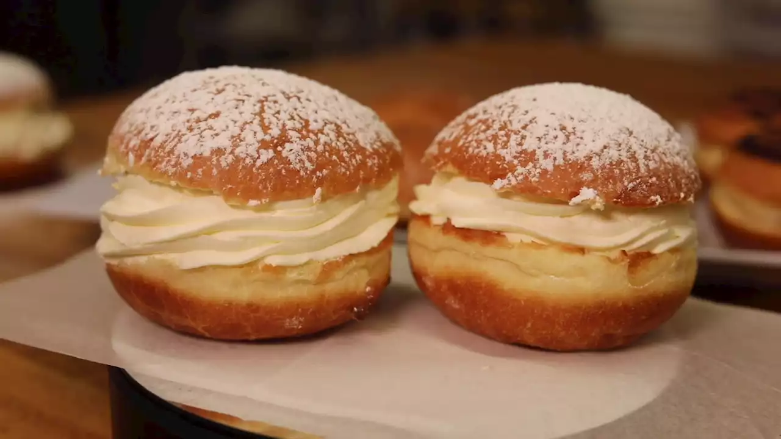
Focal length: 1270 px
Before I go further, how long is the sugar-dusted crust @ <254, 138>?
Options: 9 centimetres | 2 centimetres | 5 centimetres | 3 centimetres
Answer: 9 centimetres
Before I go further, how long is the whipped cream filling @ <239, 227>?
Options: 4 centimetres | 18 centimetres | 9 centimetres | 38 centimetres
Answer: 9 centimetres
Edge to edge, how wide is the cream-filled pastry @ <248, 205>?
Options: 9 centimetres | 6 centimetres
Answer: 9 centimetres
What's the distance to the whipped cream filling @ <239, 227> from the camera position?
Options: 9 centimetres | 23 centimetres | 14 centimetres | 38 centimetres
Answer: 38 centimetres
What is the direct line distance between the sugar-dusted crust @ <254, 138> and the cream-filled pastry @ <248, 205>?
Options: 2 centimetres | 4 centimetres
Answer: 2 centimetres
What's the z-distance of the sugar-dusted crust @ <254, 138> from the camera?
Options: 38 centimetres | 22 centimetres
Answer: 38 centimetres
